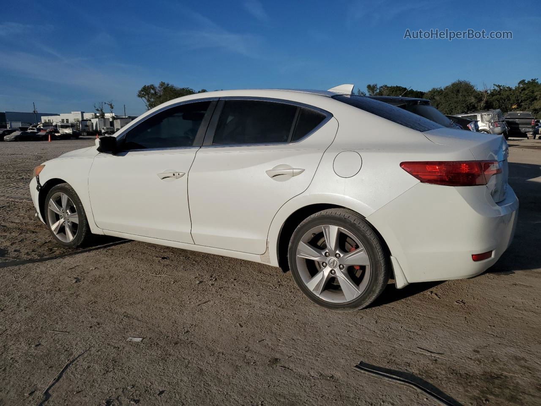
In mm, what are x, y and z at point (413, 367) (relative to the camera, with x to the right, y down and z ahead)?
(809, 926, 2352)

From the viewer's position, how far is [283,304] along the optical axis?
3.21 metres

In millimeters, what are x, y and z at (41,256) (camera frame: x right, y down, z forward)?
(-2372, 554, 4320)

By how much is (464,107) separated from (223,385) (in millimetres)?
53559

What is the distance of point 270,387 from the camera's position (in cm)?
221

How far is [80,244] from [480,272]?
383 cm

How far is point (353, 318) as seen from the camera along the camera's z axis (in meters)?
2.96

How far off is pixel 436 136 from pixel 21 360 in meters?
3.00

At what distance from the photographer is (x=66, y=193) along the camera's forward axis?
4.43 metres

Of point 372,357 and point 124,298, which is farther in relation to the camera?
point 124,298

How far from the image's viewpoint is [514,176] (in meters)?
9.23

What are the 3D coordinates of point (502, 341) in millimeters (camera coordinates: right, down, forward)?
(1447, 865, 2598)

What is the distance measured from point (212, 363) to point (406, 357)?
1.14 m

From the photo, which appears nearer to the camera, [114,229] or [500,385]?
[500,385]

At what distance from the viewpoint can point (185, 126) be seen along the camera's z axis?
12.6 ft

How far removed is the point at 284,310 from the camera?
311cm

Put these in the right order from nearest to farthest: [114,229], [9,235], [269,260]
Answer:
[269,260] < [114,229] < [9,235]

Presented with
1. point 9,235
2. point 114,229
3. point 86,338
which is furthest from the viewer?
point 9,235

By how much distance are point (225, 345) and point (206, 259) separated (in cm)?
166

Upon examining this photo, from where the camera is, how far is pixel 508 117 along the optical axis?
1182 inches

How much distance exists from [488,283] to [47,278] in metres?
3.84

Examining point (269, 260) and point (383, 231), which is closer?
point (383, 231)

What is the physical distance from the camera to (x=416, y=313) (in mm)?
3023
